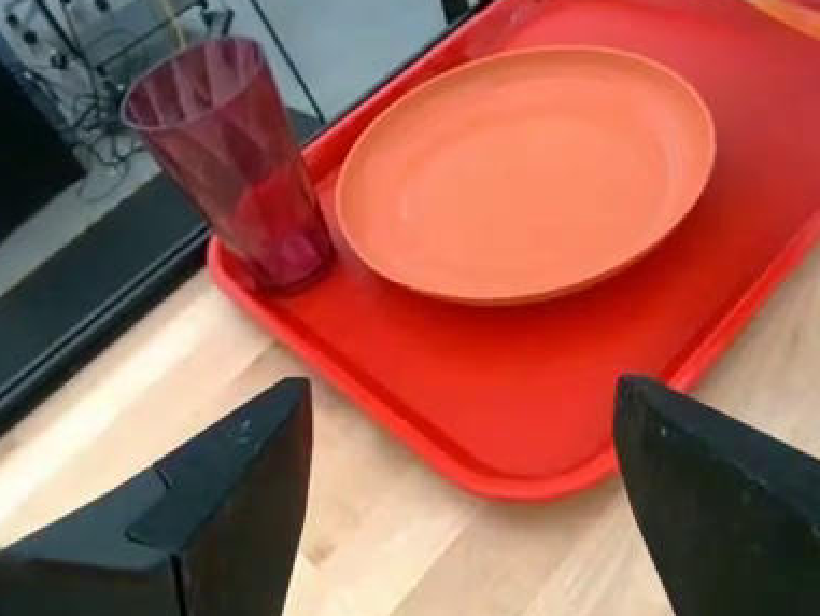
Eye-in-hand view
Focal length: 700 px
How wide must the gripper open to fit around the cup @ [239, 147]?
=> 73mm
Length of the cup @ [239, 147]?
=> 165mm
